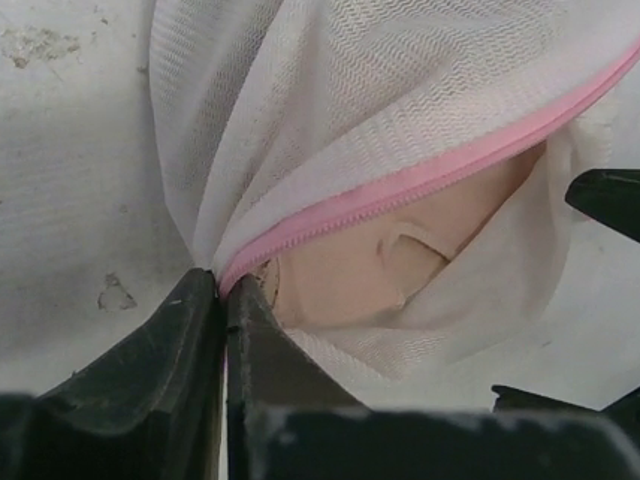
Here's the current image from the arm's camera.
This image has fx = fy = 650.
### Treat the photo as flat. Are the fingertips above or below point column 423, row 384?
above

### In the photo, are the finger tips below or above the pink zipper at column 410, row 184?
below

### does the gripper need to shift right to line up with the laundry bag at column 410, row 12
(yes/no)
yes

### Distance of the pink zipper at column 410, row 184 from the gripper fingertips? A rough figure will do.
5 cm

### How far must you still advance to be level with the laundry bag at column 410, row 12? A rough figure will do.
3 cm

